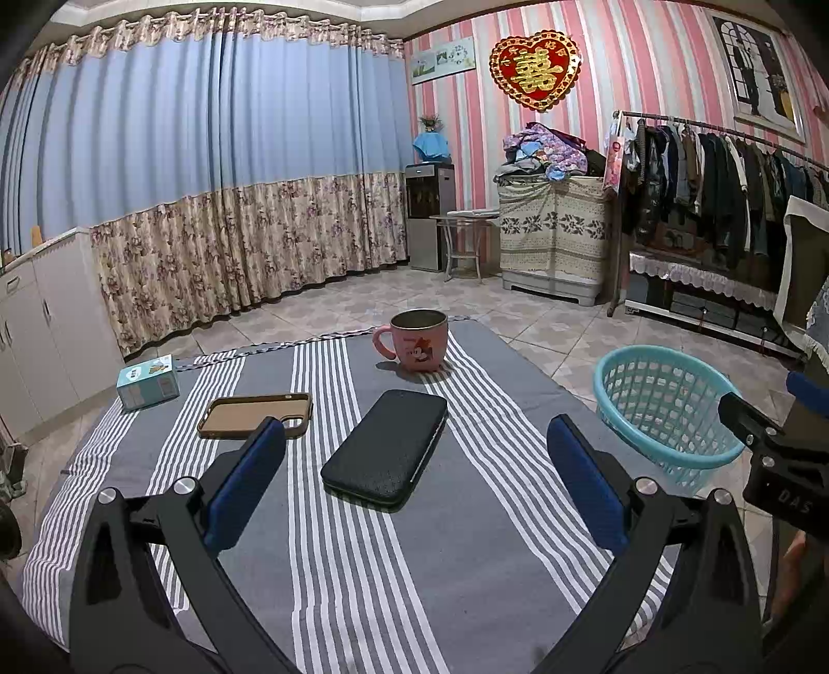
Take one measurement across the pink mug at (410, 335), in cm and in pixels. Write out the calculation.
Actual size ≈ 9.0 cm
Edges: (410, 310), (410, 371)
Size in pixels = 371 - 310 = 61 px
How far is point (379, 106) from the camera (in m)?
2.520
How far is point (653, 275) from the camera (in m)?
1.584
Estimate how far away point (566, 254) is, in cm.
190.9
